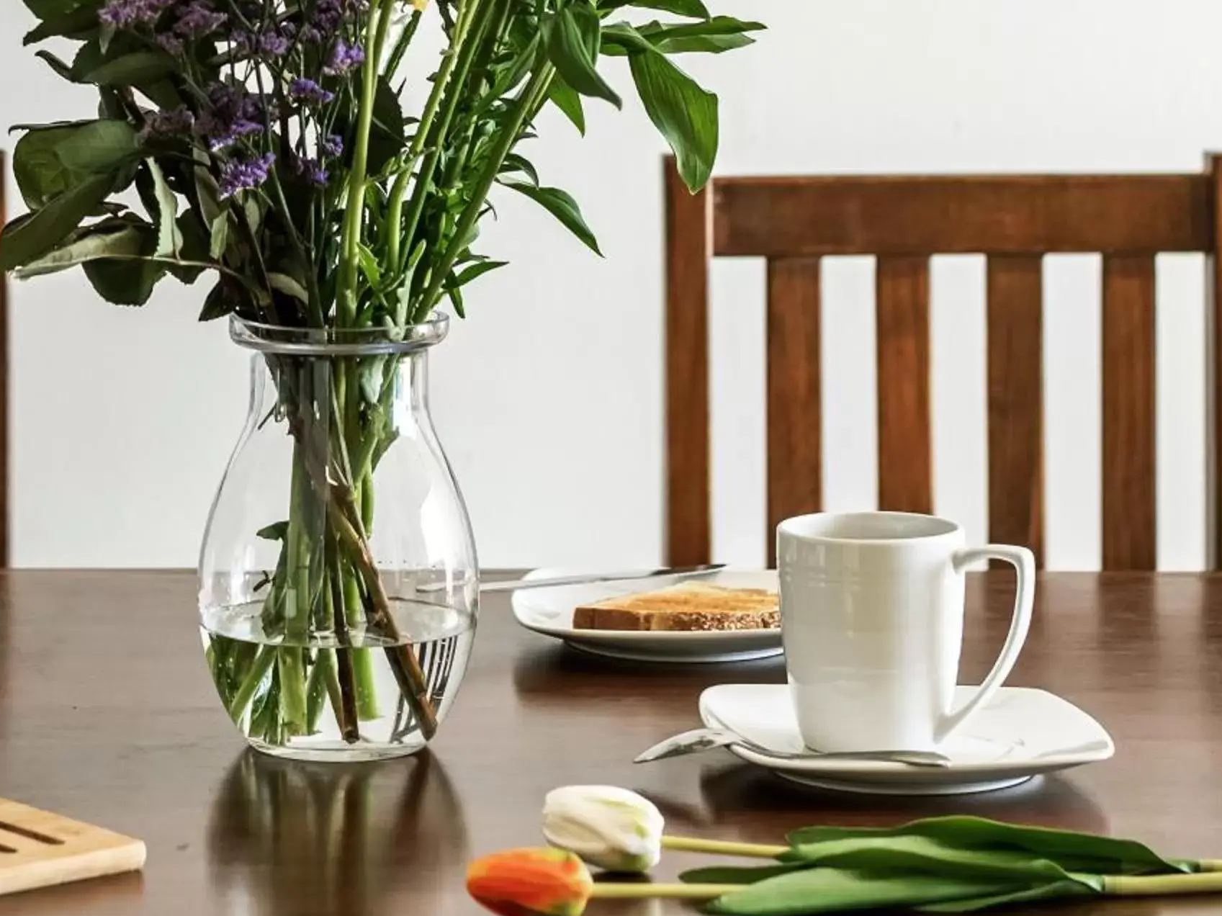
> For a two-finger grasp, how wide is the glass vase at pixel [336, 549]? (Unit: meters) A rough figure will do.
0.1 meters.
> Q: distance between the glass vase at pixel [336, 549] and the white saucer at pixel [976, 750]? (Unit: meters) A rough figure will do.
0.3 meters.
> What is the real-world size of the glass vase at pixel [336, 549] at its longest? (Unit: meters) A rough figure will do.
0.2 meters.
